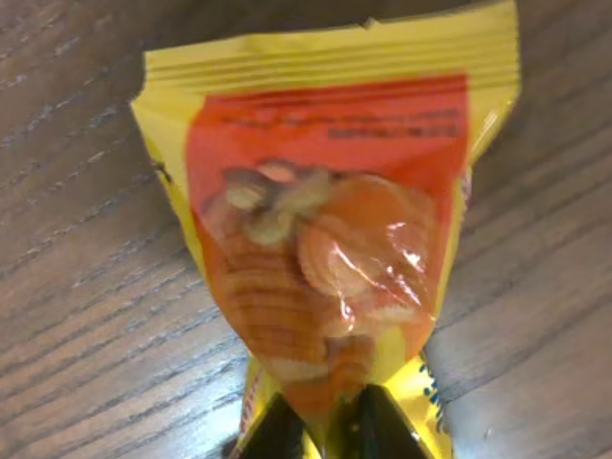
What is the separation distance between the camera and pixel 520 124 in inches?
4.39

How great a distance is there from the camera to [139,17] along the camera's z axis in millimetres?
111

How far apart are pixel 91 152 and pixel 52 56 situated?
2.2 centimetres

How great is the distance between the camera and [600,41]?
0.108m

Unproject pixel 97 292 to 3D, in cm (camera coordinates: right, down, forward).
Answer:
(-5.0, 1.5, 12.2)

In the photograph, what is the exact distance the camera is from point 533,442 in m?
0.125

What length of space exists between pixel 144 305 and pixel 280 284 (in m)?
0.055

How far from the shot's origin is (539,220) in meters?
0.115

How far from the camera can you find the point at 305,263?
3.09 inches

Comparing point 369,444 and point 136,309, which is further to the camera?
point 136,309

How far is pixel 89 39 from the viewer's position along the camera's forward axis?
112mm

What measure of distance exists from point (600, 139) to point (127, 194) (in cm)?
10.8

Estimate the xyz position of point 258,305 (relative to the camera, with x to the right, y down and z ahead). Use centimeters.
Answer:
(-0.7, 1.2, 8.1)

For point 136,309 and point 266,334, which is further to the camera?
point 136,309

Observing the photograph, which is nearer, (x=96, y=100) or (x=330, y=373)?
(x=330, y=373)

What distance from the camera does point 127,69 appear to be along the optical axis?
0.113m

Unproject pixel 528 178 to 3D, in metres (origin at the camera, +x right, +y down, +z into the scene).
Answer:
(0.051, -0.012, 0.114)

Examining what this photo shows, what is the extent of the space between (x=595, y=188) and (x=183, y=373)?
0.351ft

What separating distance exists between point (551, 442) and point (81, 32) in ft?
0.485

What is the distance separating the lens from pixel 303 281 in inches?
3.11
